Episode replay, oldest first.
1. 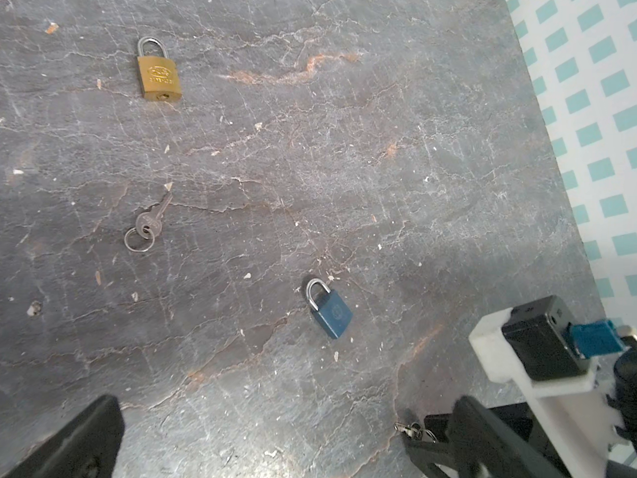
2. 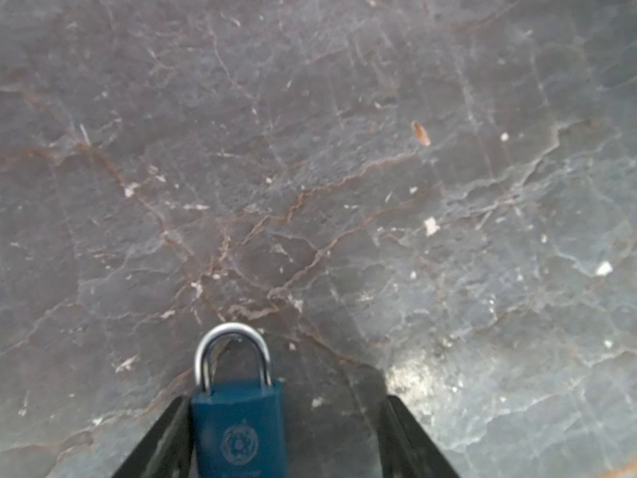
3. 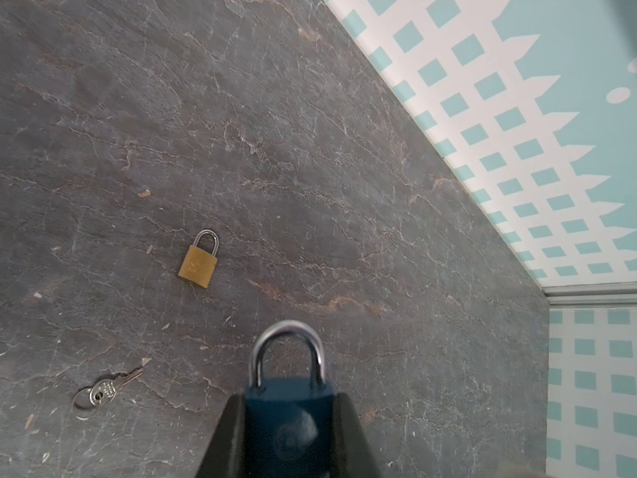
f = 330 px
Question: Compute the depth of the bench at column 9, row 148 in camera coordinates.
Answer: 18.4 centimeters.

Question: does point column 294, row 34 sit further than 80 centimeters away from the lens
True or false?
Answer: False.

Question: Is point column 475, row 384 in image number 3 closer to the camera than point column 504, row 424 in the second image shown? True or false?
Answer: False.

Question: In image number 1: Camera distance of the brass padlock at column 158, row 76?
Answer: 20.5 centimeters.

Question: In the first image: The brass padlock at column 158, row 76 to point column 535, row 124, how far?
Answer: 61.4 centimeters.

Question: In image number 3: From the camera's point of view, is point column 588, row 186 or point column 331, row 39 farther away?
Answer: Point column 588, row 186.

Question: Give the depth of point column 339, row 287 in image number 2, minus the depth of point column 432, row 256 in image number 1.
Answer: -24.9 centimeters.

